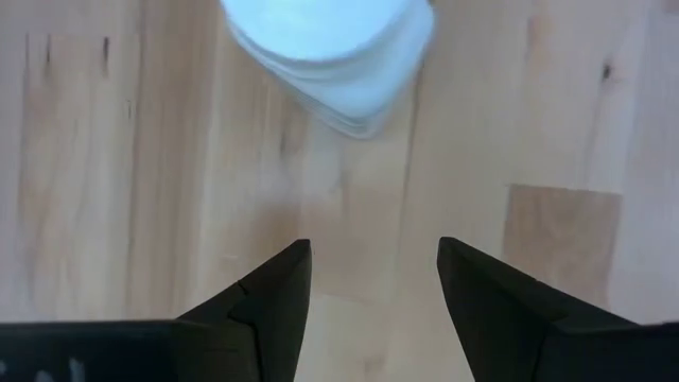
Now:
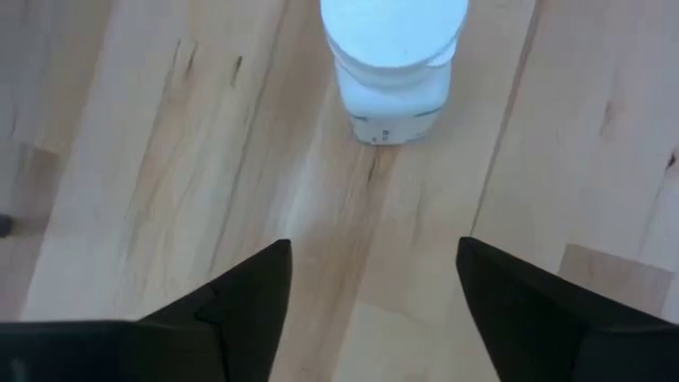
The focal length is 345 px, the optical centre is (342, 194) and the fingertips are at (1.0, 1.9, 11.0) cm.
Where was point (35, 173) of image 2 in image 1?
out of view
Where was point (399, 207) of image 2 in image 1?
[321, 181]
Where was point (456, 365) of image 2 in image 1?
[415, 338]
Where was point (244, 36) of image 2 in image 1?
[106, 14]
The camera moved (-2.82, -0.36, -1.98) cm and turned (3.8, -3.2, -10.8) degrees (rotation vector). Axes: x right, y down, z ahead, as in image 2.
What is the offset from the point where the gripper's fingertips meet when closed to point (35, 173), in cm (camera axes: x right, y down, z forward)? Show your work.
In image 1: out of view, so can't triangulate
Depth by eye: about 19.2 cm
Right of the camera: about -17.4 cm
Down from the camera: about -1.2 cm
Offset = (right, down, depth) - fingertips = (-17.4, -1.2, 19.2) - (1.0, 1.9, 11.0) = (-18.4, -3.1, 8.2) cm
Between the fingers? no
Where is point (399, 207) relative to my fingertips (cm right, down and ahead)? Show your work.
In image 1: (321, 181)
Lens distortion: small
Corrected for the turn = (321, 181) rotated by (-3.8, 3.2, 10.8) degrees = (341, 202)
Shift in x = 341 - 399 = -58 px
Pixels from centre = 341 - 342 = -1 px
Depth = (focal length * move right - pixels from centre * move ahead) / shift = (345 * (-2.82) - (-1) * (-1.98)) / (-58) = (-972.9 - 1.98) / (-58) = -974.88 / (-58) = 16.8 cm
Right of the camera = (x - centre x) * depth / focal length = (399 - 342) * 16.8 / 345 = 2.8 cm
Down from the camera = (y - centre y) * depth / focal length = (207 - 194) * 16.8 / 345 = 0.6 cm
Offset = (right, down, depth) - fingertips = (2.8, 0.6, 16.8) - (1.0, 1.9, 11.0) = (1.8, -1.3, 5.8) cm
Between the fingers? no
